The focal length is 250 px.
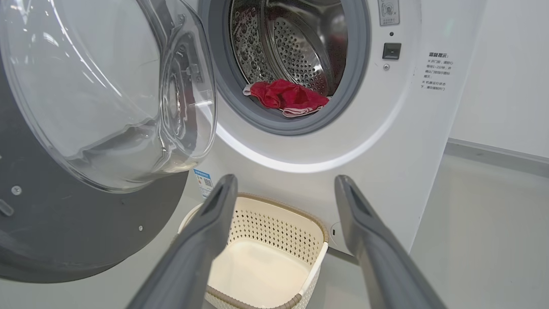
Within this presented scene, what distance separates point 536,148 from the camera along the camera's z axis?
74.9 cm

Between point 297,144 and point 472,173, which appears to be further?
point 472,173

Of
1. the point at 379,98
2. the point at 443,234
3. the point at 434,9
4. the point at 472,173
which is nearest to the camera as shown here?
the point at 434,9

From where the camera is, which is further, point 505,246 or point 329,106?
point 505,246

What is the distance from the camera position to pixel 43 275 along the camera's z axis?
0.206 m

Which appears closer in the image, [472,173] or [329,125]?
[329,125]

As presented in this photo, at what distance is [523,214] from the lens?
66.0cm

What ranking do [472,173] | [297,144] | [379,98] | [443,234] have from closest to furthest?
1. [379,98]
2. [297,144]
3. [443,234]
4. [472,173]

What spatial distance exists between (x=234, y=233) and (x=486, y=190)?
30.68 inches

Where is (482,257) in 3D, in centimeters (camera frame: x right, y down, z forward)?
(49.3, 24.4, 56.0)

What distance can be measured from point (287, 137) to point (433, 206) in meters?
0.516

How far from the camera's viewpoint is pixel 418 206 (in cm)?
41.8

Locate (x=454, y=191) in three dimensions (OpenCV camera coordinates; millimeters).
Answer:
(558, 113, 764)

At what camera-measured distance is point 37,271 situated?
198 mm

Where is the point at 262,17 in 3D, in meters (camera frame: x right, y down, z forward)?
(-0.038, -0.420, 0.805)

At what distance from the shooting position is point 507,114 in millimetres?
753

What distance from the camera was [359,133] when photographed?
425 millimetres

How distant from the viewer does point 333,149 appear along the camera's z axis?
0.464 metres

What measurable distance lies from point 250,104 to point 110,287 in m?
0.534

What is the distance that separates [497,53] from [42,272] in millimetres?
1038

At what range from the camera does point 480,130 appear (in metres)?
0.813

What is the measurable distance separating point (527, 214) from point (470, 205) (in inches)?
5.73

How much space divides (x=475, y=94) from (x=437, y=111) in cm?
60.8
